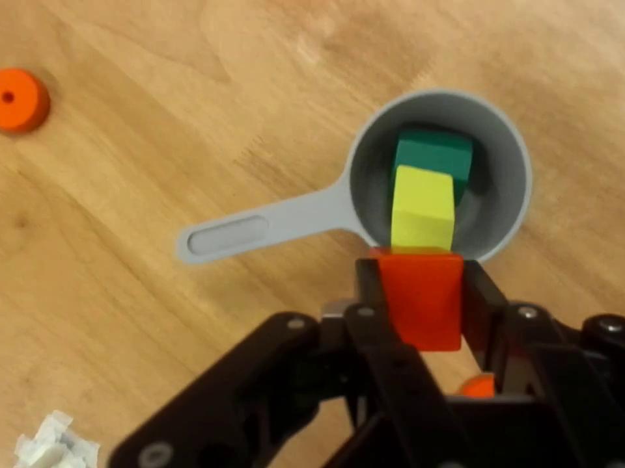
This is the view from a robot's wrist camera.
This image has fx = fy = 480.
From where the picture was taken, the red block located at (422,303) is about 158 millimetres away.
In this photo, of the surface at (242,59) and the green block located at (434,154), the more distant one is the surface at (242,59).
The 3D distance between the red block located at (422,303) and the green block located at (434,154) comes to 103 millimetres.
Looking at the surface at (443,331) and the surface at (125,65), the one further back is the surface at (125,65).
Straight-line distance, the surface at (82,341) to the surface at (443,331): 226 millimetres.
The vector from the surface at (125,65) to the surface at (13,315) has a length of 165 millimetres.
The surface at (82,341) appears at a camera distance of 291 millimetres.
